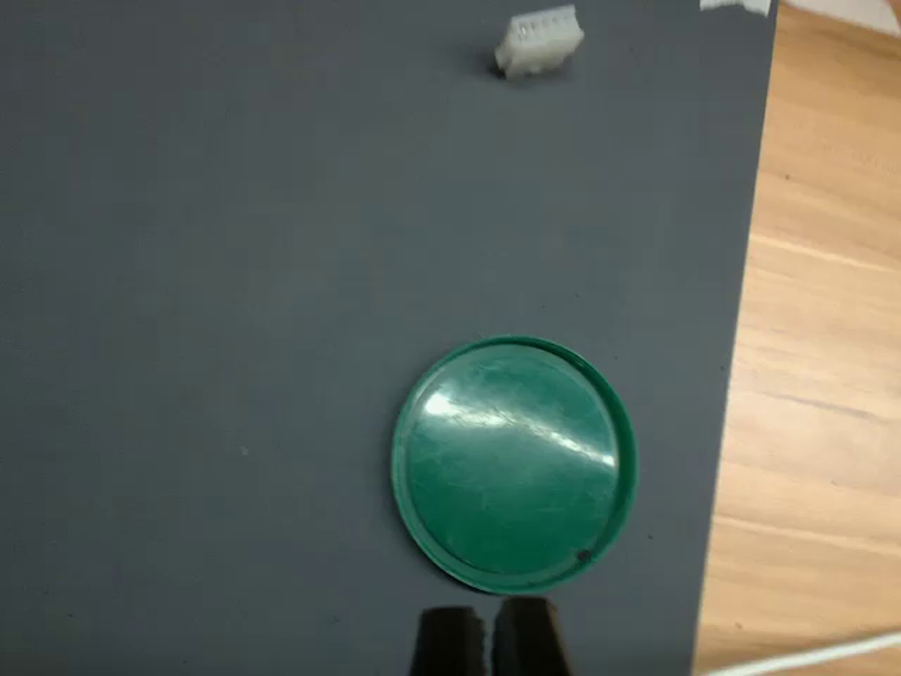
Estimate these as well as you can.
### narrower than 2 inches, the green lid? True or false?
false

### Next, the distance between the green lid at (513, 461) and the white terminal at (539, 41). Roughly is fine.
approximately 6 inches

